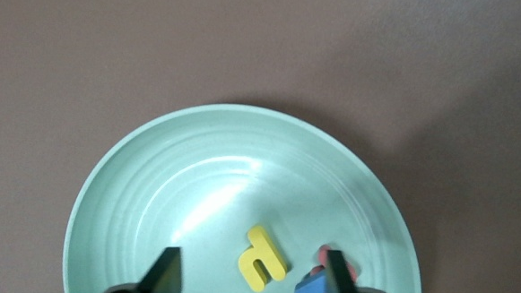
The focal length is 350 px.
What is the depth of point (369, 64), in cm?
19.4
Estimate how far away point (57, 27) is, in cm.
22.2
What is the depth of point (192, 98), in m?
0.211
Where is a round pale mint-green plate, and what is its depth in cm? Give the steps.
Position in the image: (205, 173)
Opposite edges: (67, 229), (406, 229)
Apparent size = 406 - 67 = 339 px
True size ≈ 18.6 cm
Distance from the camera = focal length · true size / apparent size = 350 · 18.6 / 339 = 19.2 cm
